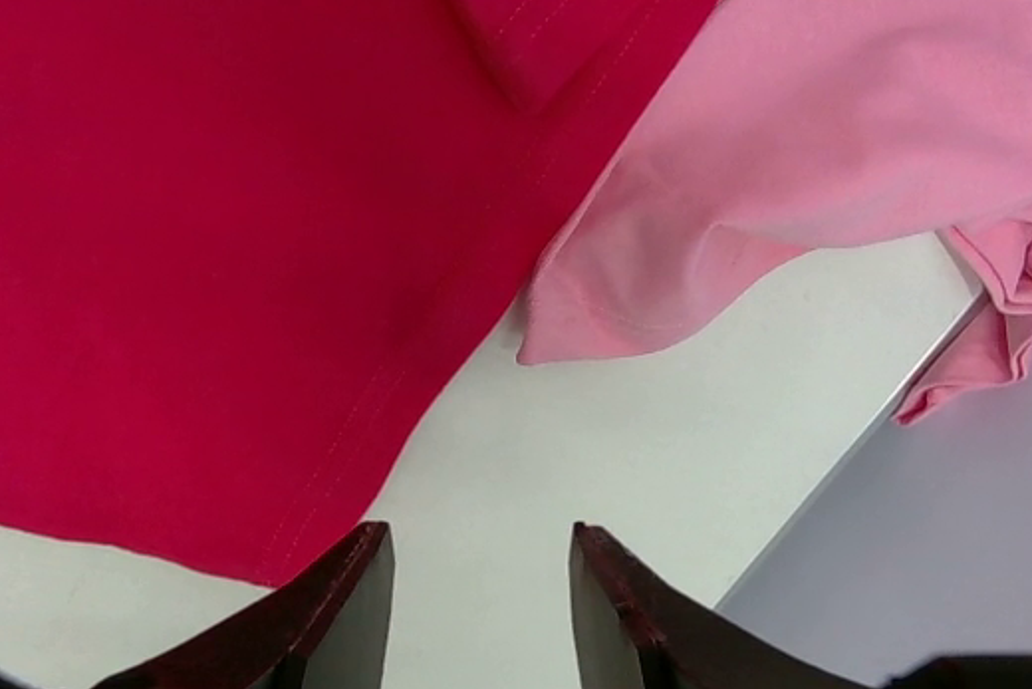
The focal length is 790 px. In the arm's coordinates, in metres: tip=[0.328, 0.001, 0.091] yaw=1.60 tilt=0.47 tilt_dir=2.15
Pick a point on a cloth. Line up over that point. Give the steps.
Cloth: pixel (195, 215)
Spot straight below the gripper: (353, 337)
Offset right in the picture ≈ -0.034 m
Offset up in the picture ≈ 0.040 m
Picture right, in the arm's axes = (cos(yaw), sin(yaw)) = (cos(1.60), sin(1.60)) = (-0.029, 1.000)
Picture up, in the arm's axes = (-sin(yaw), cos(yaw)) = (-1.000, -0.029)
Move = offset right × picture right + offset up × picture up = -0.034 × (-0.029, 1.000) + 0.040 × (-1.000, -0.029) = (-0.039, -0.035) m
Goal = tip + move = (0.328, 0.001) + (-0.039, -0.035) = (0.289, -0.034) m
Distance to move = √((-0.039)² + (-0.035)²) = 0.052 m
Lined up before moving (within 0.02 m)? 0.052 ≥ 0.02, so no
